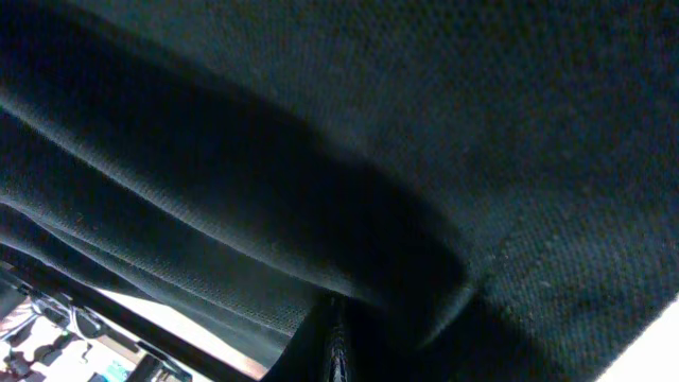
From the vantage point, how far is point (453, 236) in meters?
0.061

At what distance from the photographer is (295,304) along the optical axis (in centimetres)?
9.5

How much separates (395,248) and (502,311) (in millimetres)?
23

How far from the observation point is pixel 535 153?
4.8 cm

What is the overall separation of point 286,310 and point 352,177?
0.052m

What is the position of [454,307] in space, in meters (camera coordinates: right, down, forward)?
(0.023, 0.023, 0.067)

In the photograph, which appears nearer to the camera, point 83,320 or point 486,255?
point 486,255

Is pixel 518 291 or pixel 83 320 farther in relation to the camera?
pixel 83 320

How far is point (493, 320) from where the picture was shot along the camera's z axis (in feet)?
0.212

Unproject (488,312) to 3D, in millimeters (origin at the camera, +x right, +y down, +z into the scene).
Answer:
(29, 23, 64)

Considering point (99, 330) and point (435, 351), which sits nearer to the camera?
point (435, 351)

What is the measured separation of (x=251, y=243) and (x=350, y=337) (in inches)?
1.20

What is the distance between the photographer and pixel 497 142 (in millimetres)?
49

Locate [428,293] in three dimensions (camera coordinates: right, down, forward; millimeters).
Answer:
(18, 21, 69)

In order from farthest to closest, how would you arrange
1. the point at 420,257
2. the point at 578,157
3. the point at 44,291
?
1. the point at 44,291
2. the point at 420,257
3. the point at 578,157

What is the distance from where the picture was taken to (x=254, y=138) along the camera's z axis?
68 millimetres

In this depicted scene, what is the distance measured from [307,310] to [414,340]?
0.032m

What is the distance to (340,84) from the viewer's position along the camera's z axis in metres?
0.053

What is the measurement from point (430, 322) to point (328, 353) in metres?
0.022

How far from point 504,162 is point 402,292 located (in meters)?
0.034

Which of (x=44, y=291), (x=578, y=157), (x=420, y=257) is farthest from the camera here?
(x=44, y=291)

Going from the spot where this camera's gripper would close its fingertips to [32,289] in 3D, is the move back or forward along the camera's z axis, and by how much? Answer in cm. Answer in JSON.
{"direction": "forward", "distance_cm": 34.7}

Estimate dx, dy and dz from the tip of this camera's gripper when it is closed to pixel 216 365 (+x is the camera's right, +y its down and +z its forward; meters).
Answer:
(-0.130, 0.158, 0.279)

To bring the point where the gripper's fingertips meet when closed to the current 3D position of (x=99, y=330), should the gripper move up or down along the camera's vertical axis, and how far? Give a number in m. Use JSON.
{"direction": "down", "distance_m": 0.151}

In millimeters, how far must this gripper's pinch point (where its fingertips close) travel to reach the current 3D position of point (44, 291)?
507

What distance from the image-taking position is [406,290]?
7.1cm

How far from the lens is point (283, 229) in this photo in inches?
2.98
